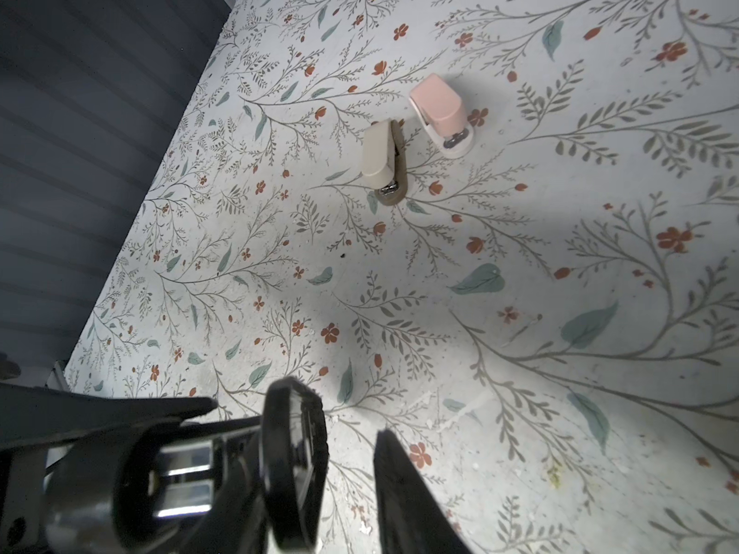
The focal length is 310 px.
Would pulling the pink stapler at 440,108 toward the black stapler at 293,479 mean dragging it to the left in the image?
A) no
B) yes
Answer:
B) yes
Which side of the pink stapler at 440,108 is its far side from the gripper, left or right, as the camera sees it?
A) left
B) right
Answer:
B) right
